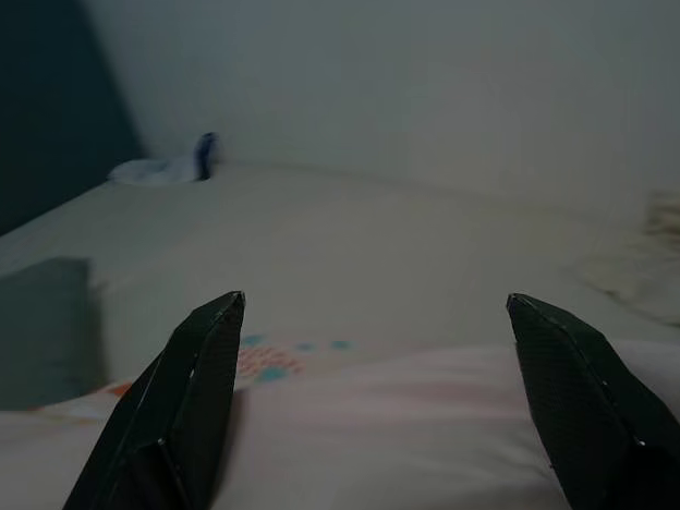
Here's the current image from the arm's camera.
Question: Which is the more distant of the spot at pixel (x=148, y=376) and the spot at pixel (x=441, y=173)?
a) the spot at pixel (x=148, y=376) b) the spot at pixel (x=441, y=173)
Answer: b) the spot at pixel (x=441, y=173)

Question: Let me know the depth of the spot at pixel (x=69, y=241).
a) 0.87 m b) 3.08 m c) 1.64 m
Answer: a) 0.87 m

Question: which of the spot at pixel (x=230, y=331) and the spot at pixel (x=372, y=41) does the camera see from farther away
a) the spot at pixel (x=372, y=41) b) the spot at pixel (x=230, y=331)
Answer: a) the spot at pixel (x=372, y=41)

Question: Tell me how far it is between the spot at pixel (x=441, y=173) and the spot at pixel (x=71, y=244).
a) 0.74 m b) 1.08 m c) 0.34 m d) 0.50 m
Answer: a) 0.74 m

